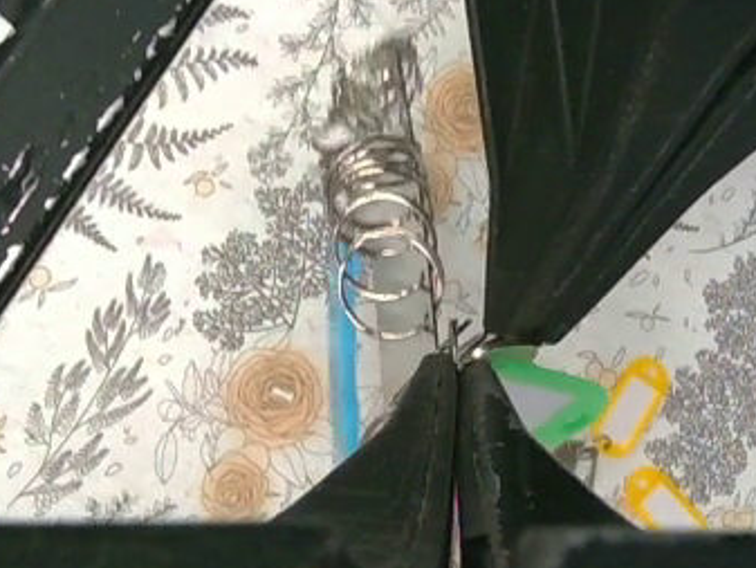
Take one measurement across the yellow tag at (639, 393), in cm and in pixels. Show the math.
Physical size ≈ 4.7 cm
Opposite edges: (607, 452), (657, 362)
Size in the image = √((657 - 607)² + (452 - 362)²) = 103 px
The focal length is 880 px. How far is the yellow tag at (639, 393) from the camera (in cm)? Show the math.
Depth = focal length × physical size / size in the image = 880 × 4.7 / 103 = 40.2 cm
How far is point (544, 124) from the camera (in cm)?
15.8
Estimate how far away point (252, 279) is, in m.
0.36
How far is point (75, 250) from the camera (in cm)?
34.8
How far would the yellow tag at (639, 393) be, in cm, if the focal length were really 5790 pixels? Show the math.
Depth = focal length × physical size / size in the image = 5790 × 4.7 / 103 = 264.2 cm
